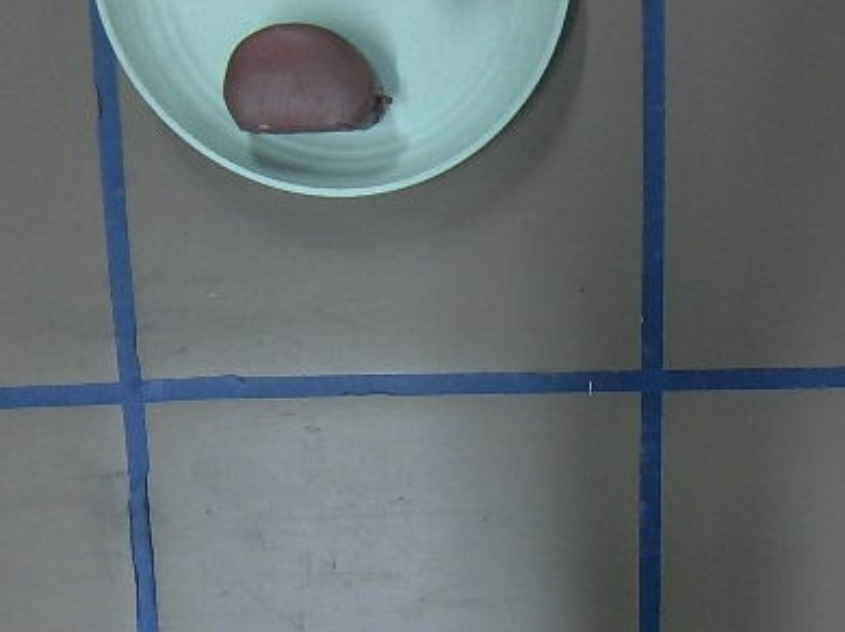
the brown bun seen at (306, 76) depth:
405 mm
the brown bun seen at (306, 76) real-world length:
61 mm
